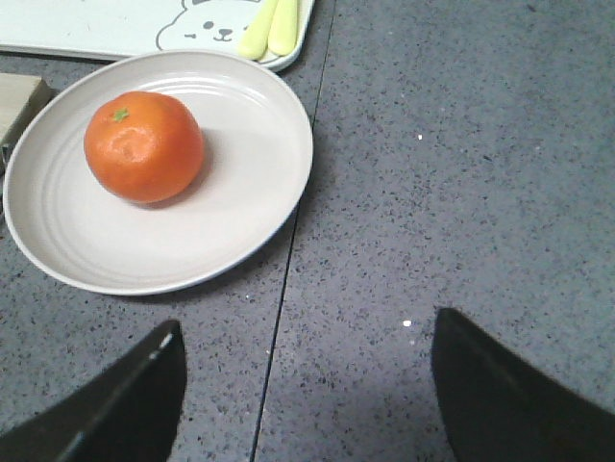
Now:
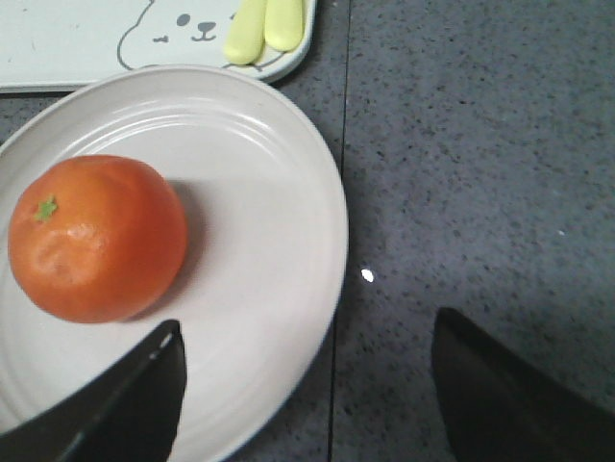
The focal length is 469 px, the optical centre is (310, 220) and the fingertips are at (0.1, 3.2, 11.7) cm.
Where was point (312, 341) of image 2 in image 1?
[279, 220]
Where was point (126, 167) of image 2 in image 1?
[174, 101]
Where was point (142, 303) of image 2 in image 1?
[171, 189]
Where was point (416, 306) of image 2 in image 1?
[349, 216]
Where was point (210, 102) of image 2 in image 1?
[226, 78]
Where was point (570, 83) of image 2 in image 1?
[465, 99]
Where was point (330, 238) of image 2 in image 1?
[300, 166]
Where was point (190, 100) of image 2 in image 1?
[211, 76]
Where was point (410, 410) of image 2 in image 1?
[336, 277]
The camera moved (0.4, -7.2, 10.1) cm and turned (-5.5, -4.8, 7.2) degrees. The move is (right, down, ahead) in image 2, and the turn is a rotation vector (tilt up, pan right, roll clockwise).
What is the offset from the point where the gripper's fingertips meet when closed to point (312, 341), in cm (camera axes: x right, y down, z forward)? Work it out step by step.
In image 1: (279, 220)
Lens distortion: small
Corrected for the turn = (279, 220) rotated by (5.5, 4.8, -7.2) degrees = (316, 176)
Disparity in y = 176 − 341 = -165 px
Pixels from centre = 176 − 220 = -44 px
Depth = (focal length × move down − pixels from centre × move ahead) ÷ disparity = (469 × (-7.2) − (-44) × 10.1) ÷ (-165) = (-3376.8 − (-444.4)) ÷ (-165) = -2932.4 ÷ (-165) = 17.8 cm
Right of the camera = (x − centre x) × depth ÷ focal length = (312 − 310) × 17.8 ÷ 469 = 0.1 cm
Down from the camera = (y − centre y) × depth ÷ focal length = (341 − 220) × 17.8 ÷ 469 = 4.6 cm
Offset = (right, down, depth) − fingertips = (0.1, 4.6, 17.8) − (0.1, 3.2, 11.7) = (0.0, 1.4, 6.1) cm
Is that point where the fingertips would close? no
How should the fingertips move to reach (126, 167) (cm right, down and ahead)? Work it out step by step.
In image 1: (174, 101)
Lens distortion: small
Corrected for the turn = (174, 101) rotated by (5.5, 4.8, -7.2) degrees = (196, 71)
Disparity in y = 71 − 167 = -96 px
Pixels from centre = 71 − 220 = -149 px
Depth = (focal length × move down − pixels from centre × move ahead) ÷ disparity = (469 × (-7.2) − (-149) × 10.1) ÷ (-96) = (-3376.8 − (-1504.9)) ÷ (-96) = -1871.9 ÷ (-96) = 19.5 cm
Right of the camera = (x − centre x) × depth ÷ focal length = (126 − 310) × 19.5 ÷ 469 = -7.7 cm
Down from the camera = (y − centre y) × depth ÷ focal length = (167 − 220) × 19.5 ÷ 469 = -2.2 cm
Offset = (right, down, depth) − fingertips = (-7.7, -2.2, 19.5) − (0.1, 3.2, 11.7) = (-7.8, -5.4, 7.8) cm
Is that point where the fingertips would close? no
